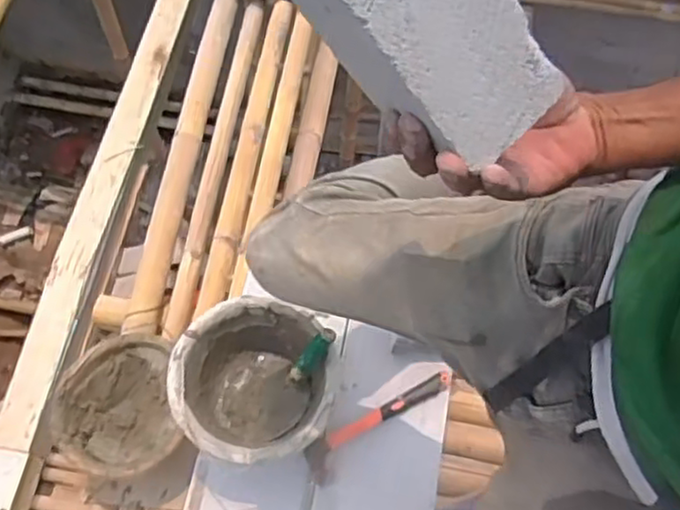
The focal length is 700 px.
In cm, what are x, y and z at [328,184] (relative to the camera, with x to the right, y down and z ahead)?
(-1.4, -8.4, 84.4)

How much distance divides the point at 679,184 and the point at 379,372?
2.673ft

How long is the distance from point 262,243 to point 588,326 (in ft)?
1.280

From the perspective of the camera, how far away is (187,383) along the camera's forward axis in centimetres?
107.2

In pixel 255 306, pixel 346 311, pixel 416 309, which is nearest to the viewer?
pixel 416 309

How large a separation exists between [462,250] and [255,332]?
1.988ft

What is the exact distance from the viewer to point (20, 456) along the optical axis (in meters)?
1.556

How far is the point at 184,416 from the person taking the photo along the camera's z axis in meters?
1.041

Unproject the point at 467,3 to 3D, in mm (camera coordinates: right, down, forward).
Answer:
(63, -126, 350)

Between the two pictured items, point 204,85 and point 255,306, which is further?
point 204,85

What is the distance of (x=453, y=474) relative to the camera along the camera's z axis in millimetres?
1476

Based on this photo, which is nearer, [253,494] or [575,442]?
[575,442]

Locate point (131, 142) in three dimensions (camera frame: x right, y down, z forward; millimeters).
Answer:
(-558, -301, 1895)

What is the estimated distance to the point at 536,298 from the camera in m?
0.612

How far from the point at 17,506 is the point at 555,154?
148.1 cm

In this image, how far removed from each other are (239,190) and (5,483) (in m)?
0.827

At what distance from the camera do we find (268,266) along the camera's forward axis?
0.817 metres

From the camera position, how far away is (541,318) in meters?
0.623

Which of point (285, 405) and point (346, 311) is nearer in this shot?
point (346, 311)

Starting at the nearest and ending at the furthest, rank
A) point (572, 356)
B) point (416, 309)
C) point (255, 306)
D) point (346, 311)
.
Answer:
point (572, 356), point (416, 309), point (346, 311), point (255, 306)

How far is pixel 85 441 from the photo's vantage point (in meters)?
1.257

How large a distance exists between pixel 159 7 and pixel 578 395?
1920 millimetres

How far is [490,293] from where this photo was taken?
63.2 cm
